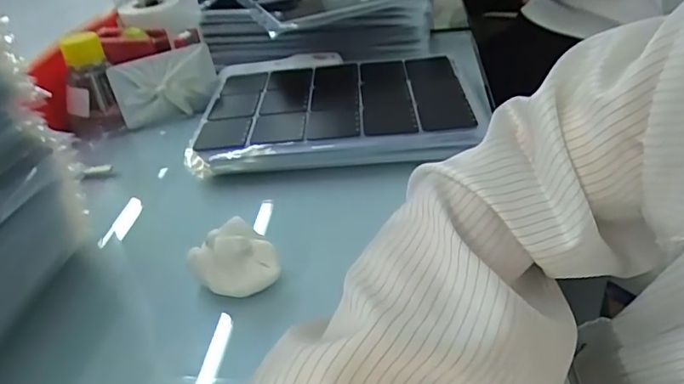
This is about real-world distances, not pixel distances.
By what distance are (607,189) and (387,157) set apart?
0.202m

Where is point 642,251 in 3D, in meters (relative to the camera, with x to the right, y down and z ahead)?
(0.201, 0.039, 0.346)

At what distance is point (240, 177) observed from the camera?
0.478 meters

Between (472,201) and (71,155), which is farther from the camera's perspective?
(71,155)

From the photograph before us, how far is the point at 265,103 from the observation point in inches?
22.97

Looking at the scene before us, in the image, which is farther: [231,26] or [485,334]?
[231,26]

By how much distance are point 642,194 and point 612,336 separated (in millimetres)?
142

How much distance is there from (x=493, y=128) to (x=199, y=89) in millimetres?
394

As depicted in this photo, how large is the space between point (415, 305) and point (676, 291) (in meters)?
0.166

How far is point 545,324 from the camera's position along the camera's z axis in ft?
0.903

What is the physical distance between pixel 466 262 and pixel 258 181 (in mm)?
262

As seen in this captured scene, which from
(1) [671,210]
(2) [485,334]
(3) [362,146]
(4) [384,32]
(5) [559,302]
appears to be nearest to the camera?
(2) [485,334]

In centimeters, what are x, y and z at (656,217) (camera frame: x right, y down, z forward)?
(17.3, 1.4, 28.5)

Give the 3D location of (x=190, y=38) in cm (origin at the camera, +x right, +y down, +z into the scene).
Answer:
(-19.0, -19.2, 64.6)

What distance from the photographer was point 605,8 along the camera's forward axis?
1057 mm

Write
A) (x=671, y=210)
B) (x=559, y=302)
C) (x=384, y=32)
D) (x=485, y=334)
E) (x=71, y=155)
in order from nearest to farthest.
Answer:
(x=485, y=334)
(x=671, y=210)
(x=559, y=302)
(x=71, y=155)
(x=384, y=32)

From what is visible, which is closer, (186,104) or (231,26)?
(186,104)

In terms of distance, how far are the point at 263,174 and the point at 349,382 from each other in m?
0.290

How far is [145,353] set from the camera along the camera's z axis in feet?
1.604

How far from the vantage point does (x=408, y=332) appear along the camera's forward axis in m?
0.232

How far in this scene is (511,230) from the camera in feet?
0.973

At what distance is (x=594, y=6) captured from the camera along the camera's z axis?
1.043m

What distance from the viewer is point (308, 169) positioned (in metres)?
0.469
